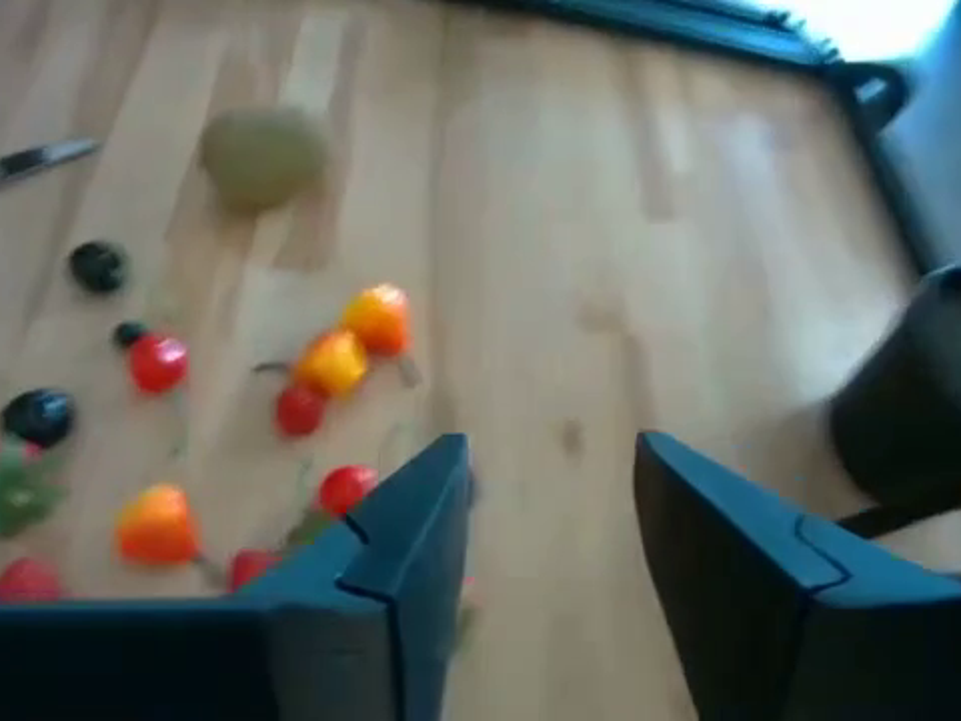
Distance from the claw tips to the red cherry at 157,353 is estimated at 0.238 meters.
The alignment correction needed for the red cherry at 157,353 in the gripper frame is 0.161 meters to the left and 0.042 meters down.
